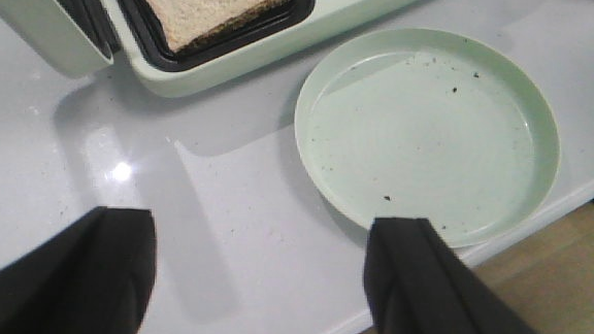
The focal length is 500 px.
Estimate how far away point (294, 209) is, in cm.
36.1
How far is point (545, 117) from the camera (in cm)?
36.6
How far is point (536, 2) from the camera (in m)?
0.437
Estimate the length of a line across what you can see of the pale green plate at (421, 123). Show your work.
True span ≈ 18.3 cm
Opposite edges: (296, 107), (558, 161)
Apparent span = sqrt((558 - 296)^2 + (161 - 107)^2) = 268 px
